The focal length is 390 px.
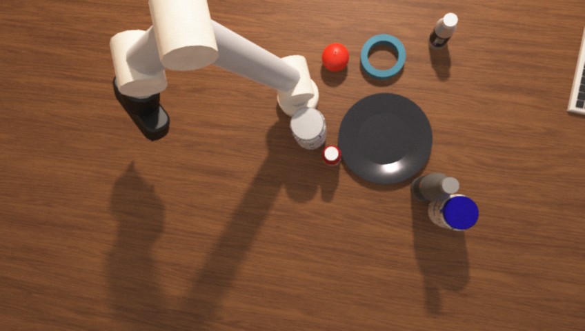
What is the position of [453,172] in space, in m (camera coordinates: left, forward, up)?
(-0.388, 0.937, -0.016)

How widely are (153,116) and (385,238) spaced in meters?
0.597

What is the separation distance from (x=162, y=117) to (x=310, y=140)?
31.2 centimetres

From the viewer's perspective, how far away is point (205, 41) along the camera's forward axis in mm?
504

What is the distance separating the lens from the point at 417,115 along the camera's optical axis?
3.101ft

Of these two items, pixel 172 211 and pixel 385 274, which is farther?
pixel 172 211

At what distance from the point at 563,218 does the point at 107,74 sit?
1.203m

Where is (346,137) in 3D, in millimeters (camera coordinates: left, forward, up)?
(-134, 960, 69)

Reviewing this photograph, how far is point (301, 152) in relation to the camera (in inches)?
38.68

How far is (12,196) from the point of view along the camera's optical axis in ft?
3.478

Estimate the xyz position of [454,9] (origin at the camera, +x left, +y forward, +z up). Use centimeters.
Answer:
(-40.6, 97.2, 39.0)

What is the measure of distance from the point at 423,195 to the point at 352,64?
38.2 centimetres

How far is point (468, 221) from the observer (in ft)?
2.616

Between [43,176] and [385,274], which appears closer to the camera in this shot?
[385,274]

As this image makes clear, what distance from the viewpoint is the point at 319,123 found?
0.844m

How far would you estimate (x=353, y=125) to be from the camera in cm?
96.4

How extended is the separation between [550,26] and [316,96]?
588 mm

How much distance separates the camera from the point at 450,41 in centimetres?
96.6

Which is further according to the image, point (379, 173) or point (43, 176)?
point (43, 176)

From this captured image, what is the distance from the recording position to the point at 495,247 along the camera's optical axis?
0.912 meters

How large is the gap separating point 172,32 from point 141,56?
120mm
